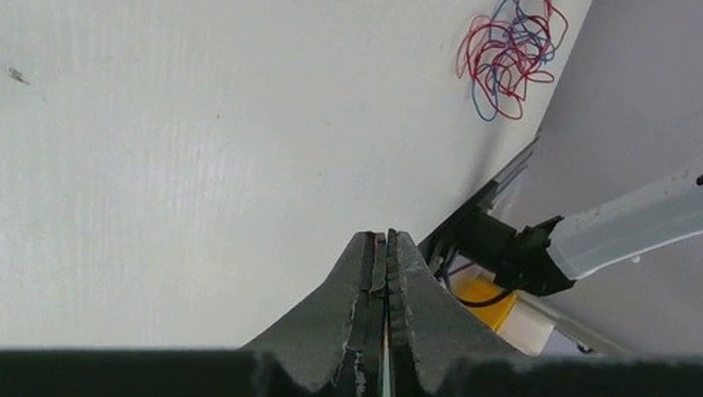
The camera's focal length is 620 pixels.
- more distant: the spot at pixel (193, 141) or the spot at pixel (528, 208): The spot at pixel (528, 208)
- the spot at pixel (243, 123) z distance from camera: 27.4 cm
- estimated depth of the spot at pixel (686, 314): 97.3 cm
- depth to the spot at pixel (309, 48): 28.9 cm
- depth at the spot at pixel (243, 151): 28.4 cm
